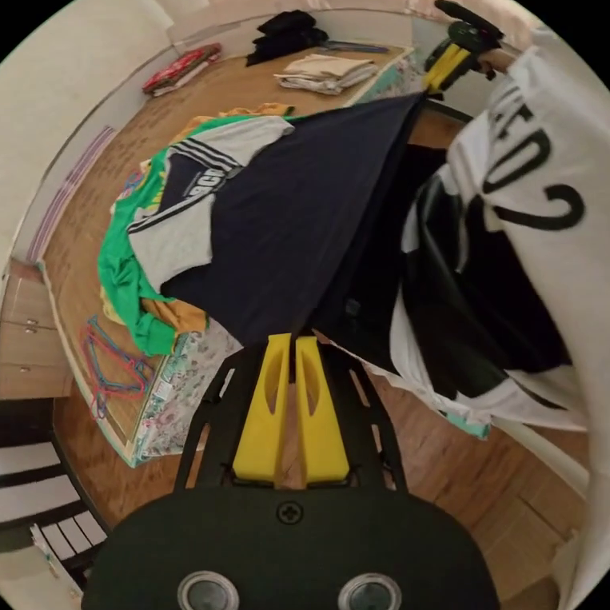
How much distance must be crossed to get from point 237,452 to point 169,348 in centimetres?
49.4

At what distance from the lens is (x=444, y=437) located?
797 mm

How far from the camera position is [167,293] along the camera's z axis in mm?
435

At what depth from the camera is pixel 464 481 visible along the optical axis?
0.71m

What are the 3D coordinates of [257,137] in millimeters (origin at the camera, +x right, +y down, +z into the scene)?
(-120, -450, 503)

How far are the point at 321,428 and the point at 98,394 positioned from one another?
0.89 m

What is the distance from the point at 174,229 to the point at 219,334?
0.32 m

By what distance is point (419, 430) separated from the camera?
32.48 inches

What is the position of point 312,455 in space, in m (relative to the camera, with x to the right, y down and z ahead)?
(0.003, 0.046, 0.060)

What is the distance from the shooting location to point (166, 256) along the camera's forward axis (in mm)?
439

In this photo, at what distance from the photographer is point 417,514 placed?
1.44 inches

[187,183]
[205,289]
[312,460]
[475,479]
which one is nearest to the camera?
[312,460]

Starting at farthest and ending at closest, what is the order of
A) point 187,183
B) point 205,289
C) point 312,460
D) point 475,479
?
point 475,479, point 187,183, point 205,289, point 312,460

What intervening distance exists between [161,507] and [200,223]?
0.50m

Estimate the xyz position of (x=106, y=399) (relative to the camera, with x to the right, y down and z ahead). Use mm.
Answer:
(-657, 285, 513)

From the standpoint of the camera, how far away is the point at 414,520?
3.5 centimetres

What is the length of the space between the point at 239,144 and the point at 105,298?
611 millimetres

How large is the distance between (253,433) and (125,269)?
0.67 meters

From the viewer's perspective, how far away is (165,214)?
473 mm

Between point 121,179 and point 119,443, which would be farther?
point 121,179

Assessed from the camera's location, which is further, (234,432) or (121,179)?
(121,179)

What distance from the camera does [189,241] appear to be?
17.10 inches

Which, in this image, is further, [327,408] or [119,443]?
[119,443]
